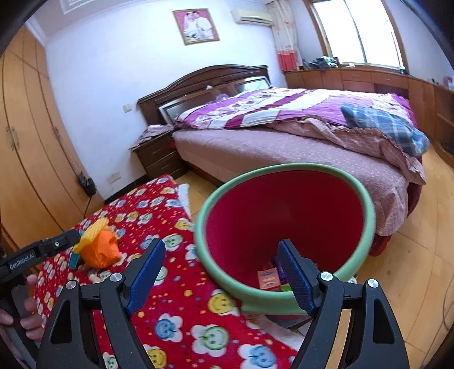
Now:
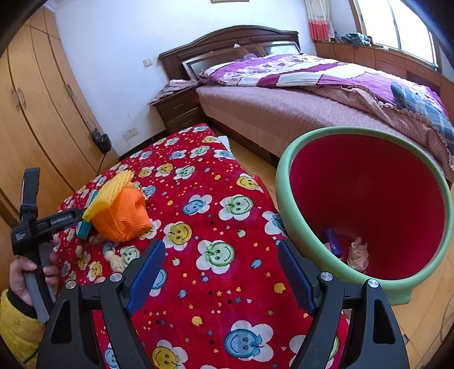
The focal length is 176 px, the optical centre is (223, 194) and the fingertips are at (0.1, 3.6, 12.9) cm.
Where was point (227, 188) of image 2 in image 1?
[168, 229]
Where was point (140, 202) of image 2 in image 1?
[113, 240]
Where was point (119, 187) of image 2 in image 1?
[98, 229]
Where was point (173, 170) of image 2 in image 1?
[138, 217]
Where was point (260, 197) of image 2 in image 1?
[188, 234]
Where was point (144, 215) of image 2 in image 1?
[115, 249]
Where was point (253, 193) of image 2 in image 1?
[184, 232]
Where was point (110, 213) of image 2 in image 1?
[92, 247]
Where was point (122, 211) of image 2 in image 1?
[100, 246]
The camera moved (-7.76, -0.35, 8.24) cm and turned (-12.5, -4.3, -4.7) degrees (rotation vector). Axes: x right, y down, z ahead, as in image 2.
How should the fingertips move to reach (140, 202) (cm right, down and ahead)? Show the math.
Match in image 1: (113, 240)
Lens distortion: too large to triangulate
Estimated depth ≈ 21.8 cm
Right of the camera ≈ -11.0 cm
Down from the camera ≈ 1.1 cm
Offset = (right, down, depth) - fingertips = (-11.0, 1.1, 21.8) - (0.1, 3.6, 12.9) = (-11.1, -2.5, 8.9) cm
If I closed now, would that point be between the fingertips? no
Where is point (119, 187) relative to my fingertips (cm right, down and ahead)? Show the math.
Match in image 1: (98, 229)
Lens distortion: too large to triangulate
Estimated depth ≈ 20.1 cm
Right of the camera ≈ -13.5 cm
Down from the camera ≈ -0.9 cm
Offset = (right, down, depth) - fingertips = (-13.5, -0.9, 20.1) - (0.1, 3.6, 12.9) = (-13.6, -4.5, 7.2) cm
If I closed now, would that point be between the fingertips? no
